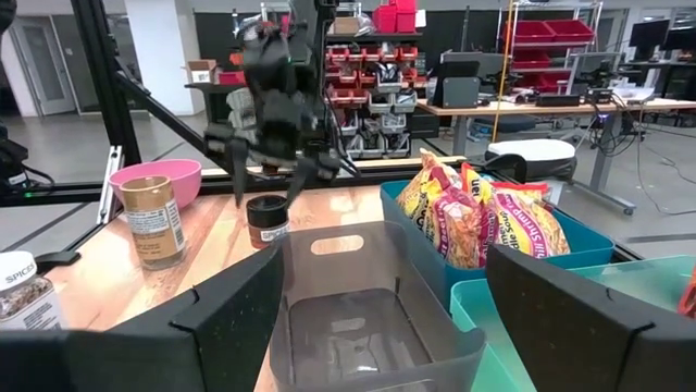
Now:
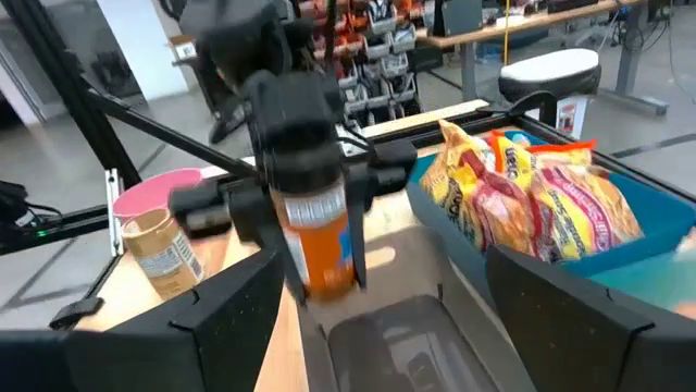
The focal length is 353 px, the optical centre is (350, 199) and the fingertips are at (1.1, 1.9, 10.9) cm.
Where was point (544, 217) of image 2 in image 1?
[490, 222]
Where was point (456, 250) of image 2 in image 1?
[417, 253]
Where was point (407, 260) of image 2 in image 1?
[372, 251]
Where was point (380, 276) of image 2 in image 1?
[346, 261]
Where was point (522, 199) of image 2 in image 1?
[475, 207]
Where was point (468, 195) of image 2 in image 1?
[432, 201]
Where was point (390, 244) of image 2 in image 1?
[361, 233]
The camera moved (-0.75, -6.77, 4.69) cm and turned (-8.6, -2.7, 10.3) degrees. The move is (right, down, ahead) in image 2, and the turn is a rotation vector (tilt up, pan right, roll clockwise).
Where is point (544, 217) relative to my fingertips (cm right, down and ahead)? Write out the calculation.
Same point in image 1: (490, 222)
Lens distortion: small
With the camera's turn undone = (490, 222) rotated by (8.6, 2.7, -10.3) degrees = (508, 141)
Disparity in y = 141 − 217 = -76 px
Pixels from centre = 141 − 199 = -58 px
Depth = (focal length × move down − pixels from centre × move ahead) / disparity = (353 × (-6.77) − (-58) × 4.69) / (-76) = (-2389.81 − (-272.02)) / (-76) = -2117.79 / (-76) = 27.9 cm
Right of the camera ≈ 15.5 cm
Down from the camera ≈ 1.4 cm
Offset = (right, down, depth) − fingertips = (15.5, 1.4, 27.9) − (1.1, 1.9, 10.9) = (14.4, -0.5, 17.0) cm
Between the fingers? no
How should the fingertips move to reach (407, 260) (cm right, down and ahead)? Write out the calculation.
Same point in image 1: (372, 251)
Lens distortion: small
With the camera's turn undone = (372, 251) rotated by (8.6, 2.7, -10.3) degrees = (393, 192)
Disparity in y = 192 − 260 = -68 px
Pixels from centre = 192 − 199 = -7 px
Depth = (focal length × move down − pixels from centre × move ahead) / disparity = (353 × (-6.77) − (-7) × 4.69) / (-68) = (-2389.81 − (-32.83)) / (-68) = -2356.98 / (-68) = 34.7 cm
Right of the camera = (x − centre x) × depth / focal length = (407 − 350) × 34.7 / 353 = 5.6 cm
Down from the camera = (y − centre y) × depth / focal length = (260 − 199) × 34.7 / 353 = 6.0 cm
Offset = (right, down, depth) − fingertips = (5.6, 6.0, 34.7) − (1.1, 1.9, 10.9) = (4.5, 4.1, 23.8) cm
Between the fingers? no
